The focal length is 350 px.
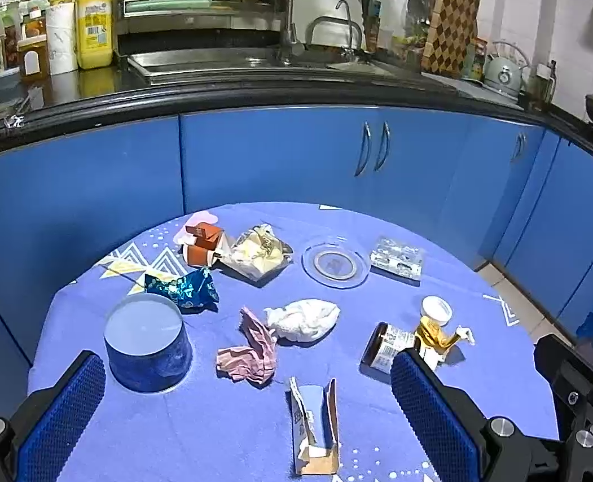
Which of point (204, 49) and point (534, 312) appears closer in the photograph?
point (204, 49)

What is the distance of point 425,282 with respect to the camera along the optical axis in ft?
1.46

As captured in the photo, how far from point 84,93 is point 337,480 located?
0.54 metres

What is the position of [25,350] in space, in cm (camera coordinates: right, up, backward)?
(-51.4, -20.7, -49.4)

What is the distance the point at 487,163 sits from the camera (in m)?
0.96

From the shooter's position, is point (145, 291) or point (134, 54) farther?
point (134, 54)

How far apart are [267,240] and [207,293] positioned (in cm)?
10.0

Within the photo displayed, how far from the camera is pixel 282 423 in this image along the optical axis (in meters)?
0.26

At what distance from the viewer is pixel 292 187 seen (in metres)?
0.62

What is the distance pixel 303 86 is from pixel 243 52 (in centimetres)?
49.3

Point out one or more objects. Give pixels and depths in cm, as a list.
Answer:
- torn carton (316,428): 26.1 cm

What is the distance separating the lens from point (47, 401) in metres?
0.07

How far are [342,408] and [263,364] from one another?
0.269 feet

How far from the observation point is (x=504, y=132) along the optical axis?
924mm

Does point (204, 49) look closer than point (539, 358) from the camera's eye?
No

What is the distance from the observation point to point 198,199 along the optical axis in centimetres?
53.8

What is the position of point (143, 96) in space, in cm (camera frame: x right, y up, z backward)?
(-19.7, 19.7, -40.5)

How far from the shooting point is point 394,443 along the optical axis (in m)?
0.26
